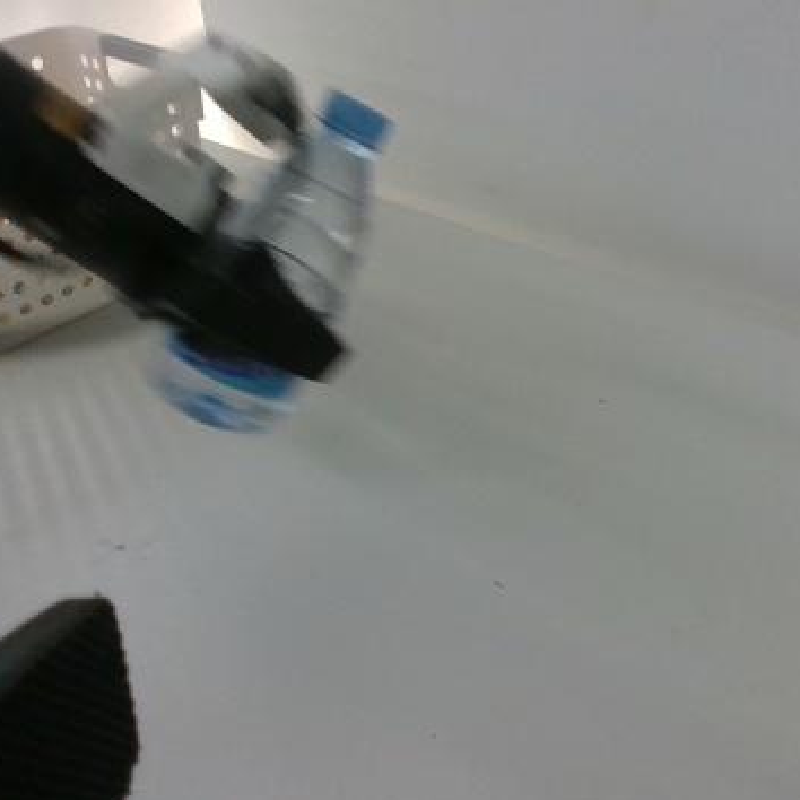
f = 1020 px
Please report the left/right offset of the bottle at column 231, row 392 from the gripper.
left 12.6 centimetres
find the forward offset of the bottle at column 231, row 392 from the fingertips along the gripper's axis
about 33.8 centimetres
